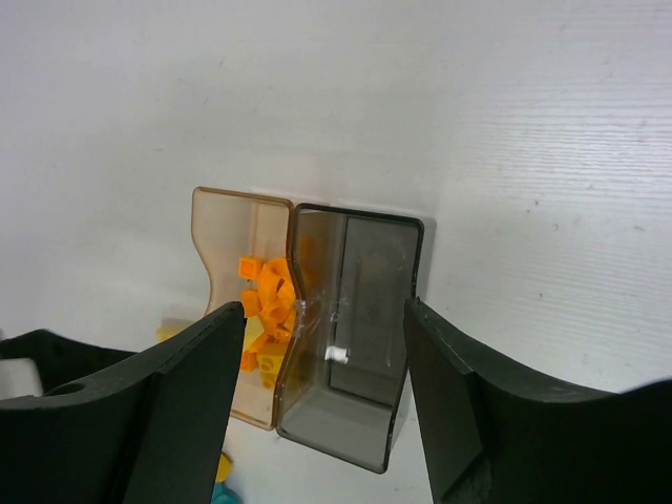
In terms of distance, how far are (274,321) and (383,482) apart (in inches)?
6.08

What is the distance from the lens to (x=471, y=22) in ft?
0.851

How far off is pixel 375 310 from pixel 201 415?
217 millimetres

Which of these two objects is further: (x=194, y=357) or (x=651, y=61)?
(x=651, y=61)

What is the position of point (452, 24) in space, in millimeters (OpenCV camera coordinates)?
(73, -148, 264)

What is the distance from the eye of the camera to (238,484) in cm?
39.0

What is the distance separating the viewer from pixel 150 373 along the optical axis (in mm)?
83

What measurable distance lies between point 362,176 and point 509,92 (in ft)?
0.358

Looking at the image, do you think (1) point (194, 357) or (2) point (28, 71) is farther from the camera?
(2) point (28, 71)

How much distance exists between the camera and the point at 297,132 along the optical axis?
318 mm

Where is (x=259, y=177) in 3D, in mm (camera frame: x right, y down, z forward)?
(-63, -63, 337)

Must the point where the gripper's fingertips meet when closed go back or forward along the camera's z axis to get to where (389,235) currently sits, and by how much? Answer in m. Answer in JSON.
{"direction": "forward", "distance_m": 0.151}

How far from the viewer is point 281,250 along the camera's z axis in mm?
337

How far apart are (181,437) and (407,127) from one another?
24.6 centimetres

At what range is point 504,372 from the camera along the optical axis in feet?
0.267

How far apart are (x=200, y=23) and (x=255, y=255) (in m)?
0.198

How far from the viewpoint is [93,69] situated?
0.395 m

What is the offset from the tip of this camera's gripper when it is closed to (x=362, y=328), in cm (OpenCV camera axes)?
(2.4, 3.6, 16.8)

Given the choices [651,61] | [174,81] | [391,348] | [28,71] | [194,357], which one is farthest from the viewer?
[28,71]

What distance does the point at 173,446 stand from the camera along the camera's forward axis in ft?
0.286

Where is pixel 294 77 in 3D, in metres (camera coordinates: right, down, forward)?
(-0.033, -0.135, 0.313)

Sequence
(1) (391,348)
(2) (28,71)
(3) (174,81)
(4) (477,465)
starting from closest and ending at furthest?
1. (4) (477,465)
2. (1) (391,348)
3. (3) (174,81)
4. (2) (28,71)

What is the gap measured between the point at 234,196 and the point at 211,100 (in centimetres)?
8.3

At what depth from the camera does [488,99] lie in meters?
0.261

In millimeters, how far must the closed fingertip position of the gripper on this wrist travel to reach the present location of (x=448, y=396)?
68

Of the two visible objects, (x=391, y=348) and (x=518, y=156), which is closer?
(x=518, y=156)

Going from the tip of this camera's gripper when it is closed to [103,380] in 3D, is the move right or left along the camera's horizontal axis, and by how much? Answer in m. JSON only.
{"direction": "left", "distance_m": 0.041}
